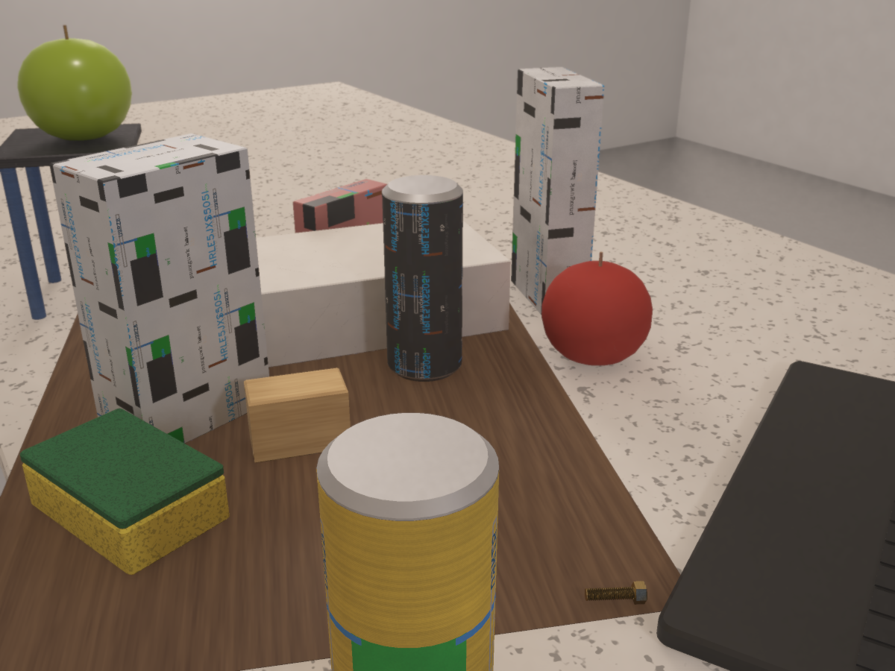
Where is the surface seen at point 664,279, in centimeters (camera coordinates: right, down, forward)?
(19.0, -4.9, 80.4)

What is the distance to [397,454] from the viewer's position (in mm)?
331

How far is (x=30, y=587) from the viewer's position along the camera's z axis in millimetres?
446

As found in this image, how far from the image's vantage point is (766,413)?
1.887ft

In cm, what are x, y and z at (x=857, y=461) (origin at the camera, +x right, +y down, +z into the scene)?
(23.5, 7.2, 52.4)

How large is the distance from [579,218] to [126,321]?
1.147 feet

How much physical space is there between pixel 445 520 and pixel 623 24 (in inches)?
152.84

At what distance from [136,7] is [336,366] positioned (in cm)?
254.3

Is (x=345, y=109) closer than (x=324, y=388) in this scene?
No

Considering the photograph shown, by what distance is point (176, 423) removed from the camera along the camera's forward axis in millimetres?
553

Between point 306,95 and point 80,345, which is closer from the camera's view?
point 80,345

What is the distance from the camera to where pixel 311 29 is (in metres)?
3.136

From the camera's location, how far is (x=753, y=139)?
12.813ft

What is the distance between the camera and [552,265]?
711 millimetres

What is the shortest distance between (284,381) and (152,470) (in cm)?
10.2

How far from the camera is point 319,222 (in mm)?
758

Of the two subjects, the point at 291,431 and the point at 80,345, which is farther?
the point at 80,345
